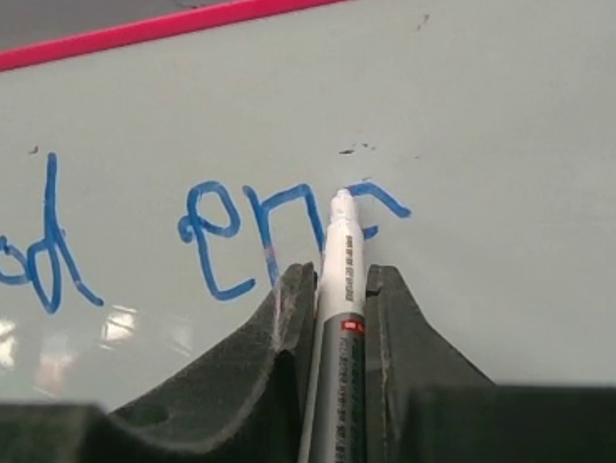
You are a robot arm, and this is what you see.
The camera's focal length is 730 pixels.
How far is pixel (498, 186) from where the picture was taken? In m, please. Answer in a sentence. The range from the camera to pixel (498, 186) is 0.192 m.
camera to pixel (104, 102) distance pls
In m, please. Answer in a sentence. The z-distance from the camera to pixel (104, 102) is 0.222 m.
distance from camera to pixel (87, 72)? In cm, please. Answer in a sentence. In this image, the depth of pixel (87, 72) is roughly 22.1 cm.
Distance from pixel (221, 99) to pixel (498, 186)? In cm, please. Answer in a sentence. The actual distance between pixel (498, 186) and pixel (221, 99) is close to 8.3 cm.
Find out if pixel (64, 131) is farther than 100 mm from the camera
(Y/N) Y
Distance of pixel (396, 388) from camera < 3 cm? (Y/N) N
